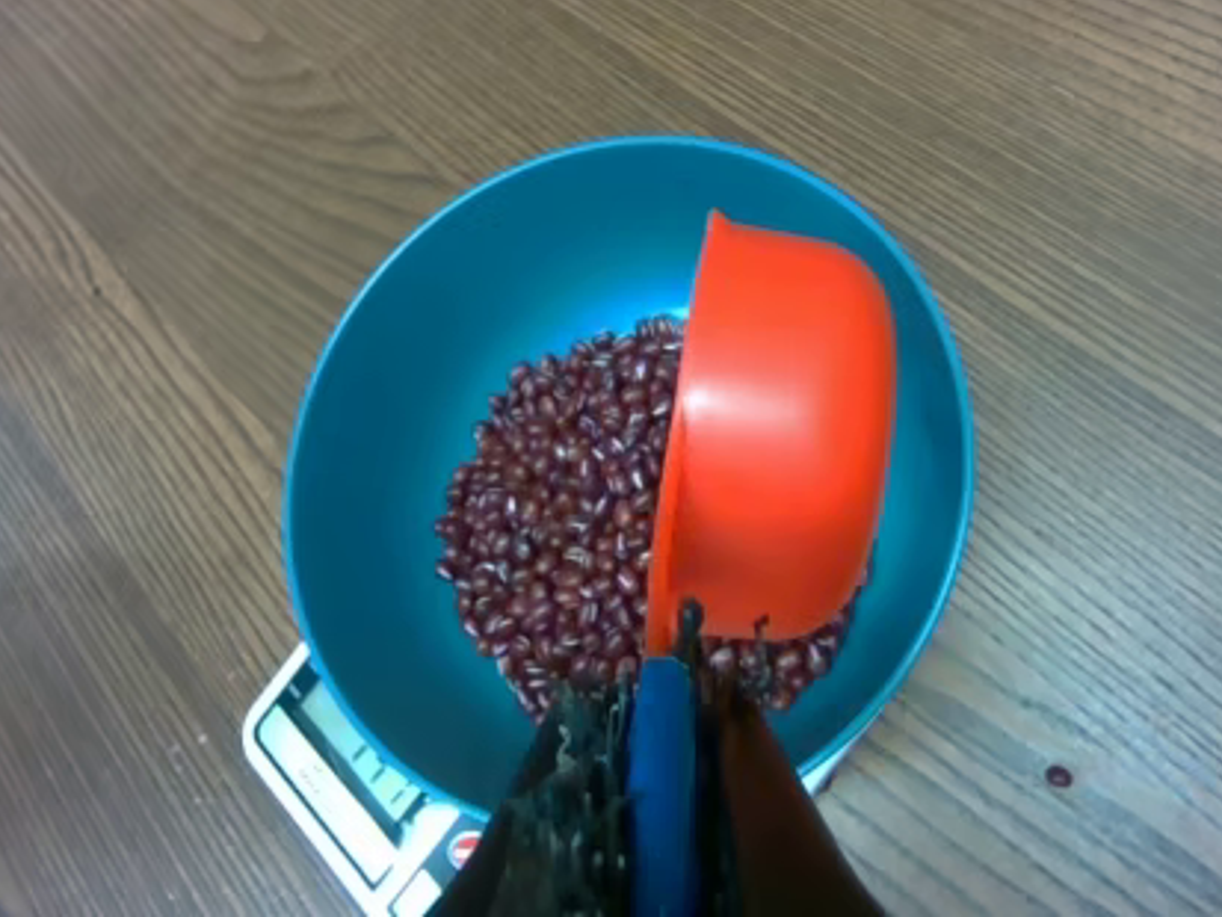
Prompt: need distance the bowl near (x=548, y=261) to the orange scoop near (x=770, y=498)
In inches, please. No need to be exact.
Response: 7

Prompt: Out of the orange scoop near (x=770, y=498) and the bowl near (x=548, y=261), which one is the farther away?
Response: bowl

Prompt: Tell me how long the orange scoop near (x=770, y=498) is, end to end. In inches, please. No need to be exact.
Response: 2

